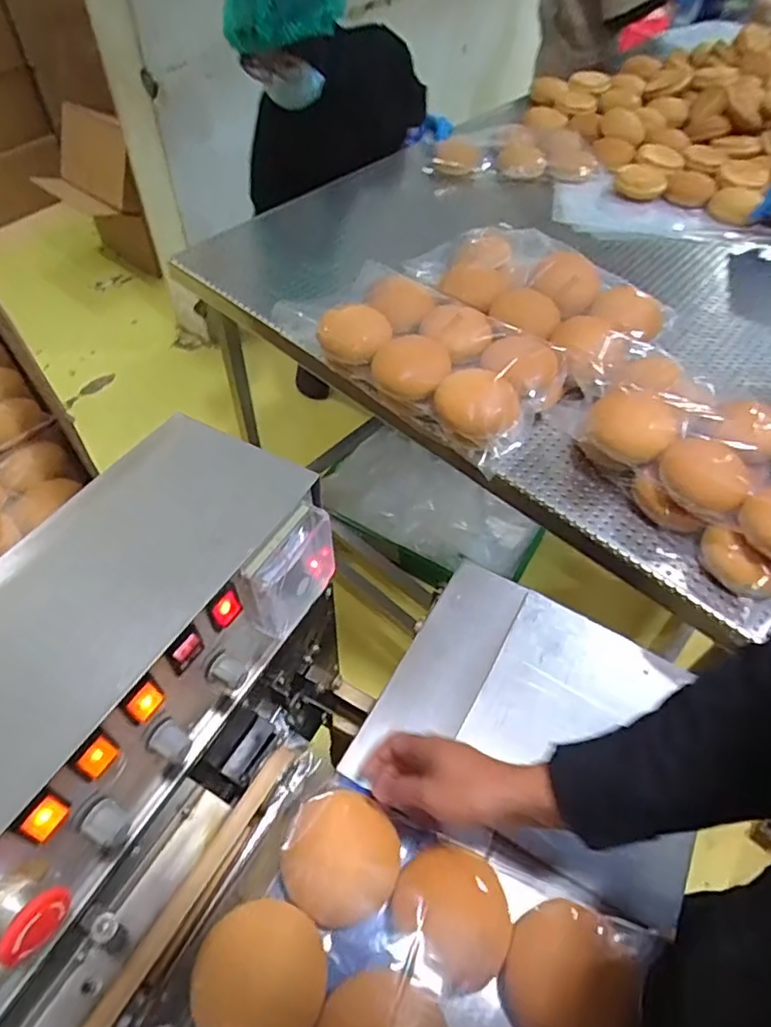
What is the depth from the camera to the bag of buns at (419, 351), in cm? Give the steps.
Edges: (283, 301), (513, 451)
Physical span across the view: about 37.4 cm
Apparent span = sqrt((513 - 283)^2 + (451 - 301)^2) = 275 px
Focal length: about 600 px
Distance from the camera = focal length * physical span / apparent span = 600 * 37.4 / 275 = 81.6 cm
